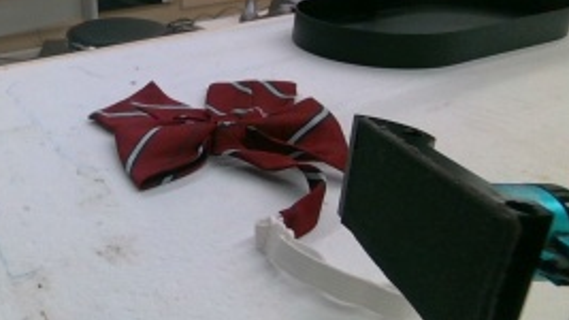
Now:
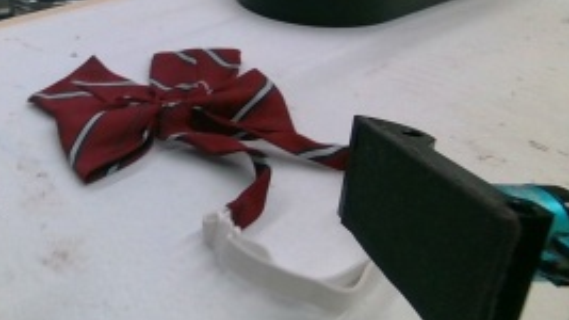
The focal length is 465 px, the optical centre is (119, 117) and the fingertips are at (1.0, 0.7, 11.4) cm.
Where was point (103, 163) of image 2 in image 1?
[158, 172]
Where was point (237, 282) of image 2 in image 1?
[289, 285]
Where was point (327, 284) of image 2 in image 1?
[383, 287]
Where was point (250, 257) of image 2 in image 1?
[302, 255]
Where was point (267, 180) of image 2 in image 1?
[321, 194]
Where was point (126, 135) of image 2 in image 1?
[182, 149]
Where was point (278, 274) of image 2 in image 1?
[331, 273]
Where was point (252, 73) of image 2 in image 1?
[308, 101]
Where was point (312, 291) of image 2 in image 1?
[366, 293]
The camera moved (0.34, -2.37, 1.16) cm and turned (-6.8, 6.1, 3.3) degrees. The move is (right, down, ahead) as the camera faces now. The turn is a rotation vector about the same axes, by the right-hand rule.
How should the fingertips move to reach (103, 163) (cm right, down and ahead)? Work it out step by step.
Same point in image 1: (158, 172)
Lens distortion: small
With the camera's turn undone = (158, 172) rotated by (6.8, -6.1, -3.3) degrees = (110, 116)
Shift in y = 116 - 163 = -47 px
Pixels from centre = 116 - 117 = -1 px
Depth = (focal length * move down - pixels from centre * move ahead) / shift = (465 * (-2.37) - (-1) * 1.16) / (-47) = (-1102.05 - (-1.16)) / (-47) = -1100.89 / (-47) = 23.4 cm
Right of the camera = (x - centre x) * depth / focal length = (103 - 119) * 23.4 / 465 = -0.8 cm
Down from the camera = (y - centre y) * depth / focal length = (163 - 117) * 23.4 / 465 = 2.3 cm
Offset = (right, down, depth) - fingertips = (-0.8, 2.3, 23.4) - (1.0, 0.7, 11.4) = (-1.8, 1.6, 12.0) cm
Between the fingers? no
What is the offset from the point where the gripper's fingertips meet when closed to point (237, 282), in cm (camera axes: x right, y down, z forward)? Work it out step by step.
Same point in image 1: (289, 285)
Lens distortion: small
With the camera's turn undone = (289, 285) rotated by (6.8, -6.1, -3.3) degrees = (237, 213)
Shift in y = 213 - 282 = -69 px
Pixels from centre = 213 - 117 = 96 px
Depth = (focal length * move down - pixels from centre * move ahead) / shift = (465 * (-2.37) - 96 * 1.16) / (-69) = (-1102.05 - 111.36) / (-69) = -1213.41 / (-69) = 17.6 cm
Right of the camera = (x - centre x) * depth / focal length = (237 - 119) * 17.6 / 465 = 4.5 cm
Down from the camera = (y - centre y) * depth / focal length = (282 - 117) * 17.6 / 465 = 6.2 cm
Offset = (right, down, depth) - fingertips = (4.5, 6.2, 17.6) - (1.0, 0.7, 11.4) = (3.5, 5.5, 6.2) cm
Between the fingers? no
